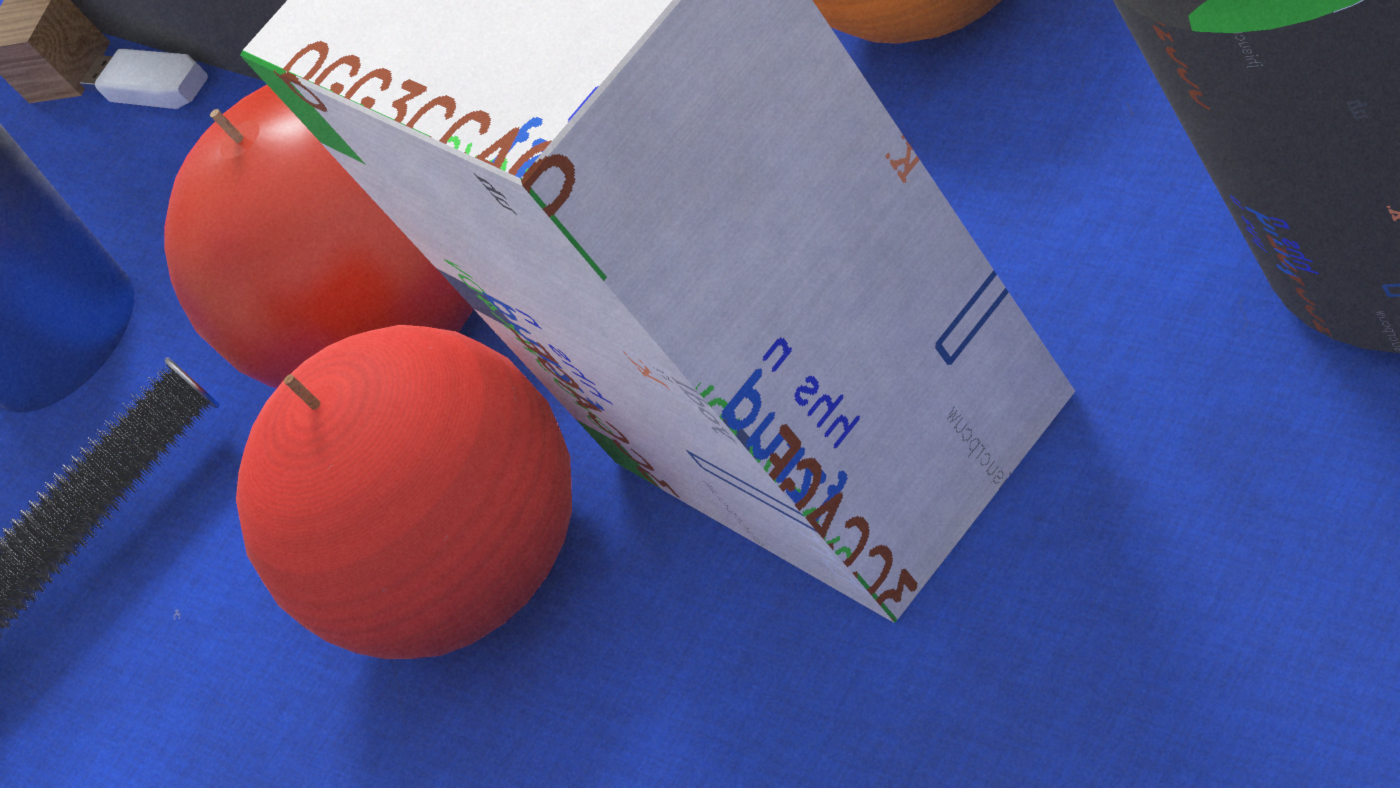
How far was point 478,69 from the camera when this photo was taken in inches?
17.86

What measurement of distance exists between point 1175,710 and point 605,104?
0.162 metres

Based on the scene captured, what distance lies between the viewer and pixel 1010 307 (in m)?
0.518

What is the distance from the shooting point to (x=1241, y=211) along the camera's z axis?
0.490m

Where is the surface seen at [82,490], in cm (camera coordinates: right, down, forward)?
(-16.2, 2.5, 66.0)

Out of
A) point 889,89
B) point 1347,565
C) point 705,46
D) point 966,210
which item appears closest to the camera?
point 705,46

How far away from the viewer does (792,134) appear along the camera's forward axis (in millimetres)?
464

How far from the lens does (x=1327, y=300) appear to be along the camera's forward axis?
1.622ft

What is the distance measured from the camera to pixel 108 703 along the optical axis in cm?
64.1

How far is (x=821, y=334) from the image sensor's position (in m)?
0.486

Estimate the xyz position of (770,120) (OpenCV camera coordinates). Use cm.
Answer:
(1.3, -5.0, 45.9)

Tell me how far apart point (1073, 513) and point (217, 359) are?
0.928 ft

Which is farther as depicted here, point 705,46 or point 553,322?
point 553,322

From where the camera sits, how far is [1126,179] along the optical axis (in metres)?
0.571

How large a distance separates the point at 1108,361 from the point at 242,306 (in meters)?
0.212

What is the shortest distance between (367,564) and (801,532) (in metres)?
0.097

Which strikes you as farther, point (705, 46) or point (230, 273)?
point (230, 273)
